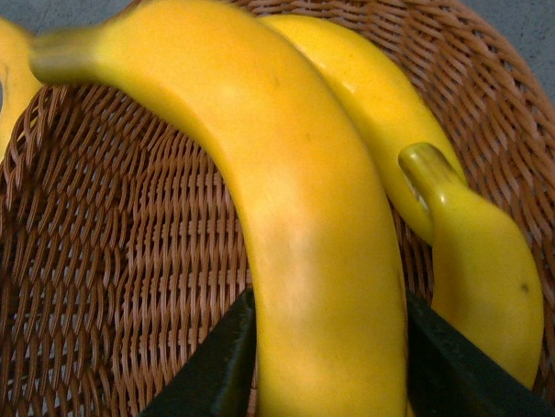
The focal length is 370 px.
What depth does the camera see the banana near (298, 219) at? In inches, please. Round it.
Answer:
3 in.
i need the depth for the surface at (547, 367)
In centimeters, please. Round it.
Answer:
14 cm.
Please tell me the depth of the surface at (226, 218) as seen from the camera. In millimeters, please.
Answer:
207 mm.
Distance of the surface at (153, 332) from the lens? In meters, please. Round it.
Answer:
0.19 m.
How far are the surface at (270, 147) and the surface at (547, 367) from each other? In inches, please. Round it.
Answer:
6 in.
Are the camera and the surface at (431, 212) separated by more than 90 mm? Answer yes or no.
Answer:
Yes.
